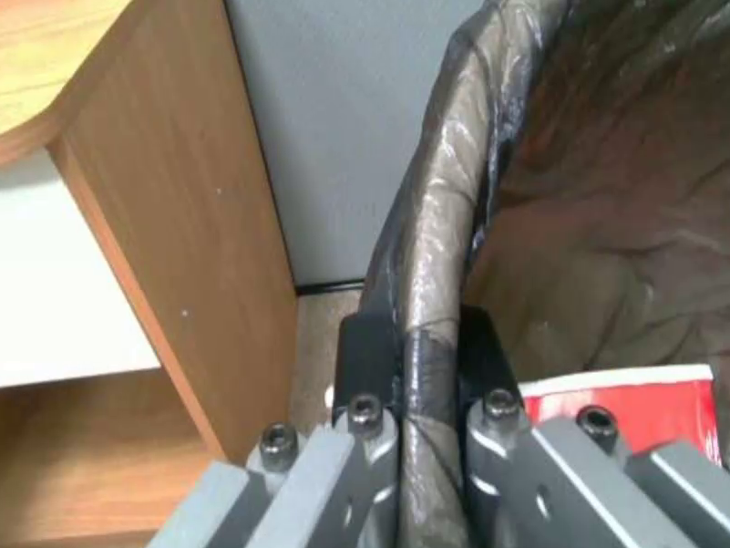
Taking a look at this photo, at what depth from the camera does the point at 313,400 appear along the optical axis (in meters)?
0.659

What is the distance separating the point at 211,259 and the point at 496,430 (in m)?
0.379

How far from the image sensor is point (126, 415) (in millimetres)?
604

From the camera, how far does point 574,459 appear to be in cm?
7.9

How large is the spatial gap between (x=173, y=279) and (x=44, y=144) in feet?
0.427

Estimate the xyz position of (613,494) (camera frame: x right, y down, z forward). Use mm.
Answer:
(41, 27, 71)

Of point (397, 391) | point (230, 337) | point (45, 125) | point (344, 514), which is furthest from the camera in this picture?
point (230, 337)

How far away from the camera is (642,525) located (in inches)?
2.61

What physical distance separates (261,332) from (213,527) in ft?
1.621

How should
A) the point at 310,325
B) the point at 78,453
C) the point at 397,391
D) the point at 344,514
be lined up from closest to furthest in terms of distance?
the point at 344,514, the point at 397,391, the point at 78,453, the point at 310,325

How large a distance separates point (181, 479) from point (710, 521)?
571mm

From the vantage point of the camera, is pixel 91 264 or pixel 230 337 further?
pixel 230 337

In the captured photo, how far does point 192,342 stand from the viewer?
0.380 m

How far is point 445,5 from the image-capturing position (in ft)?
1.610

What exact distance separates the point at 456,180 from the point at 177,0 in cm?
37.2

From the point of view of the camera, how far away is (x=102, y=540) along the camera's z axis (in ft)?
1.705

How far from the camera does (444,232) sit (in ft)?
0.377

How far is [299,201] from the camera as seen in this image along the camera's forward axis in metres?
0.649

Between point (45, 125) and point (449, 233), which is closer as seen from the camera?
point (449, 233)

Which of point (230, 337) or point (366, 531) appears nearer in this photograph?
point (366, 531)

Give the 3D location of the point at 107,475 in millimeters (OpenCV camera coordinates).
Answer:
(-326, 191, 557)

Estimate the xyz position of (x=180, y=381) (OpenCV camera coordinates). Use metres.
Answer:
(-0.152, 0.066, 0.365)

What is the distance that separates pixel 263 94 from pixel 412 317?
502 mm
